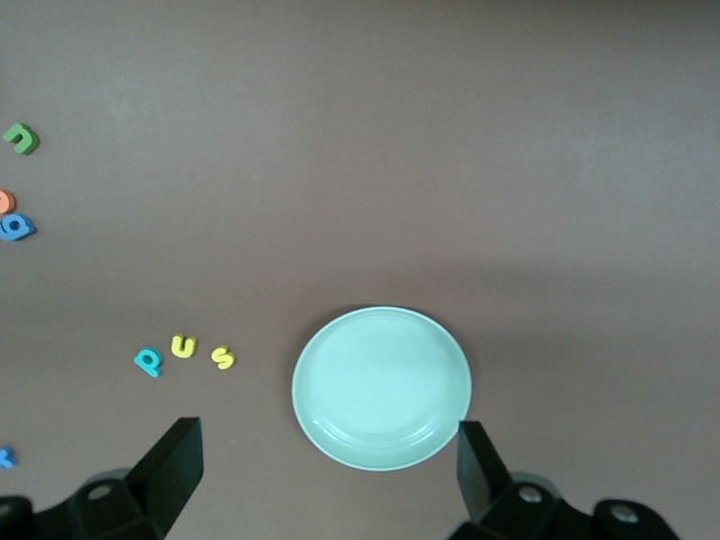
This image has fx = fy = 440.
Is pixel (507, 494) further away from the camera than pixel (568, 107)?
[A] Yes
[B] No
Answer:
[B]
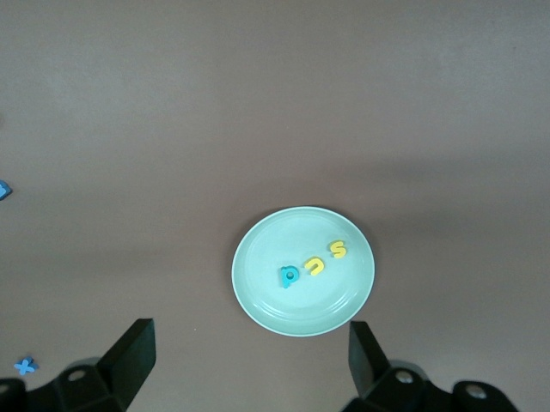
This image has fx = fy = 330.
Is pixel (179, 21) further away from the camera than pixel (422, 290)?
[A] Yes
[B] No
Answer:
[B]
